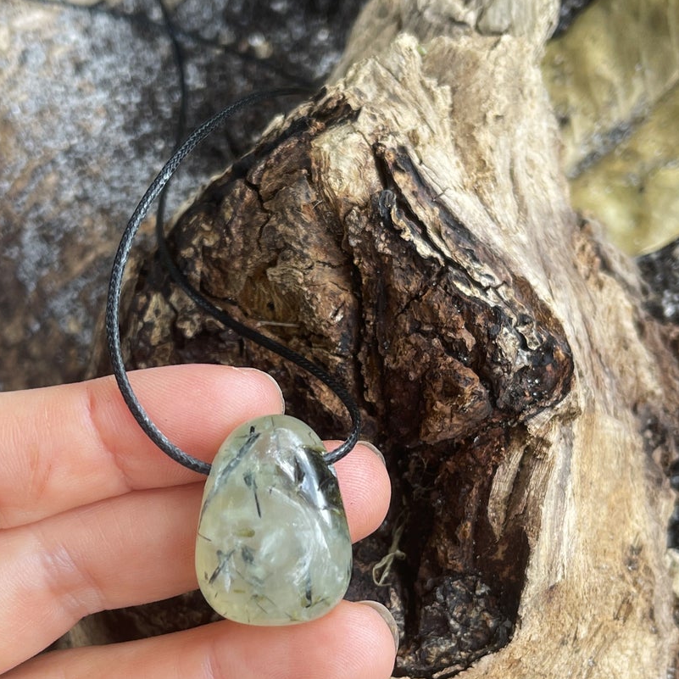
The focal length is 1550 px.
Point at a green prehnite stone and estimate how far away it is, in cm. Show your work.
Position in the image: (271, 525)
Endpoints: (271, 414), (274, 624)
Size in pixels = √((274 − 271)² + (624 − 414)²) = 210 px
Real size ≈ 2.9 cm
Distance from the camera = focal length × real size ÷ size in pixels = 1550 × 2.9 ÷ 210 = 21.4 cm
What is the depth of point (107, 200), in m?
0.282
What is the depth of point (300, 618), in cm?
21.8
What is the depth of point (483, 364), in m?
0.214
